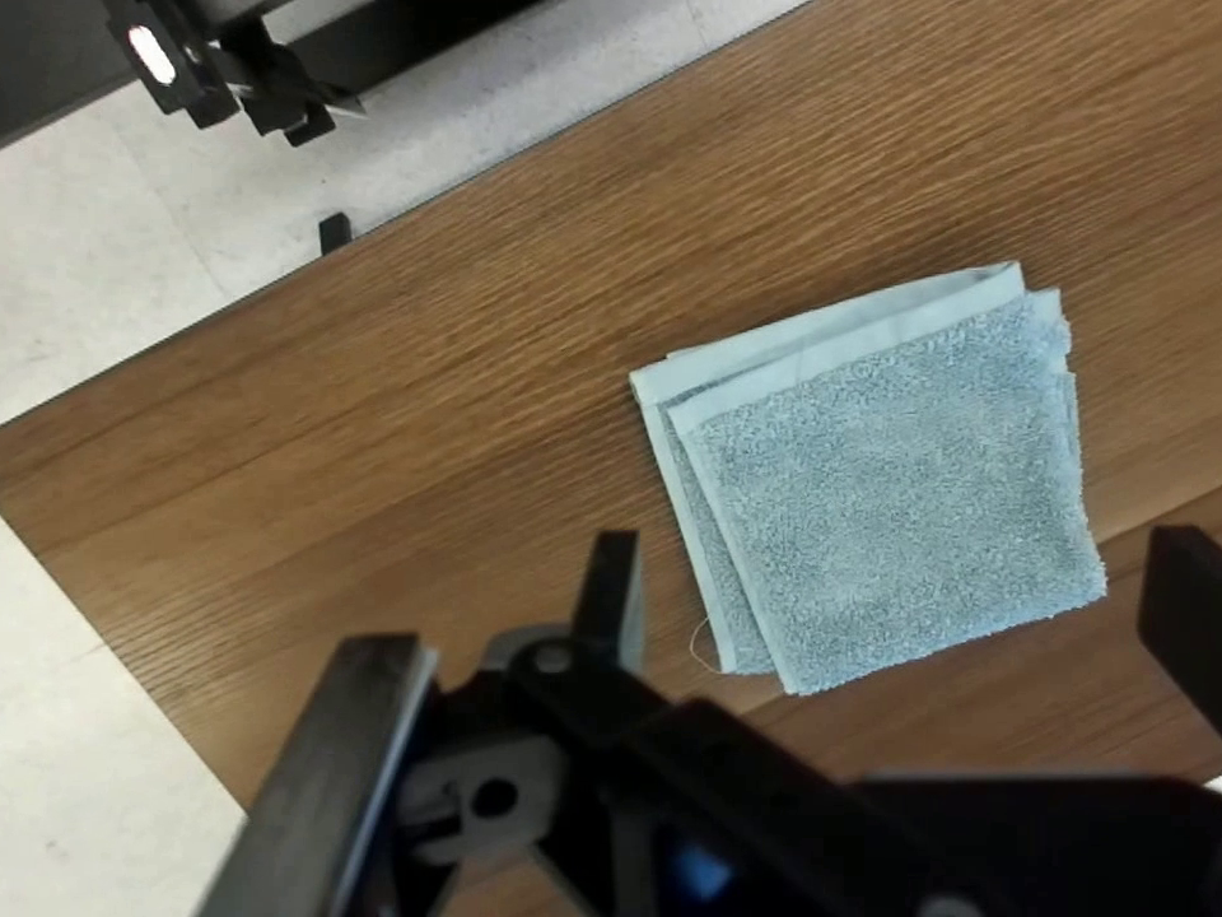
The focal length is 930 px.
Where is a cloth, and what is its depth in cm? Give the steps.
Location: (906, 496)
Opposite edges: (686, 542), (1079, 416)
Span in pixels = √((1079 − 686)² + (542 − 416)²) = 413 px
True span ≈ 18.8 cm
Depth = focal length × true span ÷ span in pixels = 930 × 18.8 ÷ 413 = 42.3 cm
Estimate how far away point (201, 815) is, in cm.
127.3
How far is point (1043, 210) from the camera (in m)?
0.41
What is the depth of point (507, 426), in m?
0.42
